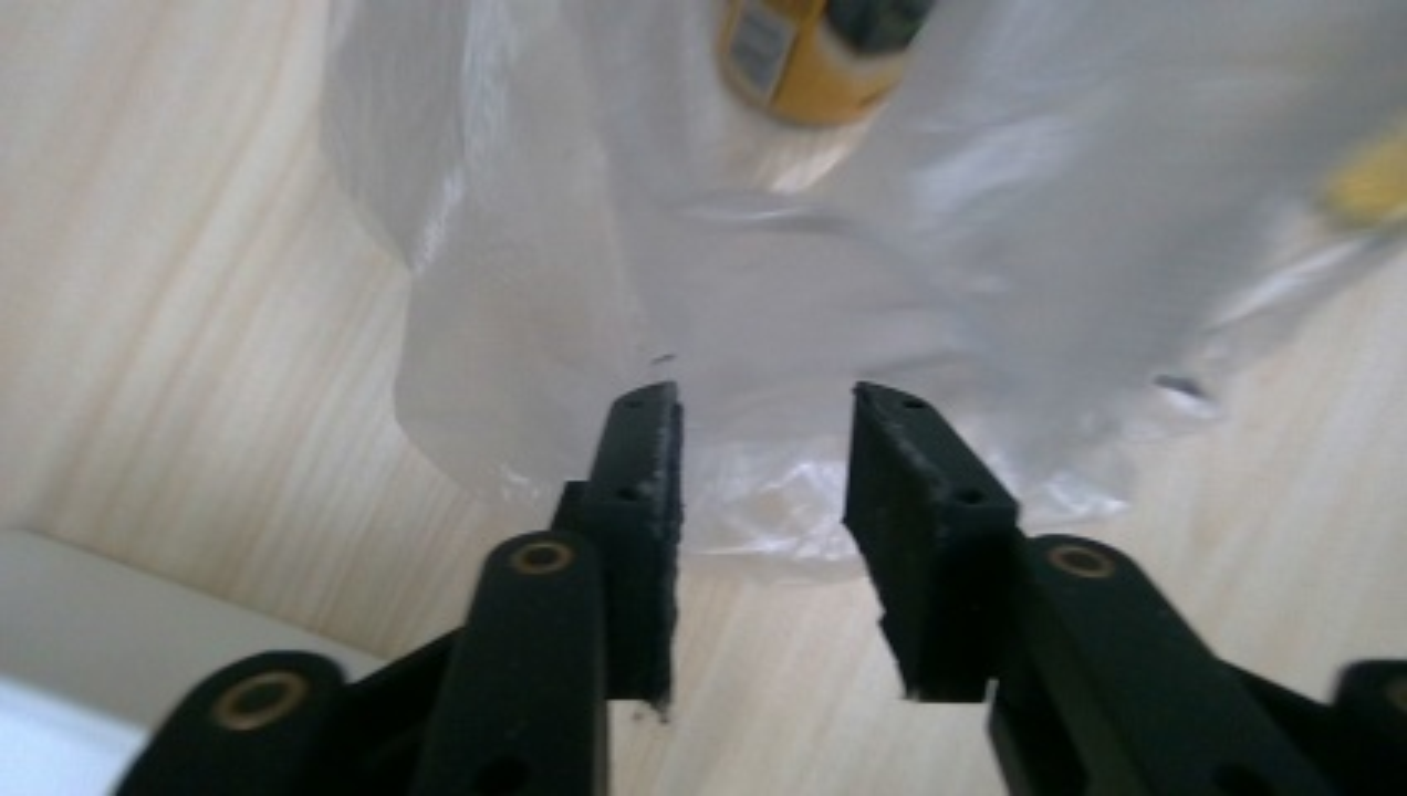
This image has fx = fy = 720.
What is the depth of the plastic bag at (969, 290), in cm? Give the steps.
Physical span ≈ 25.9 cm
Edge pixels: (416, 290), (1329, 290)
Apparent span = 1329 - 416 = 913 px
Distance from the camera = focal length * physical span / apparent span = 720 * 25.9 / 913 = 20.4 cm
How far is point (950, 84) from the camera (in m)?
0.199
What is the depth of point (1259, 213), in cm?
19.8
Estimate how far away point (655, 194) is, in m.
0.200
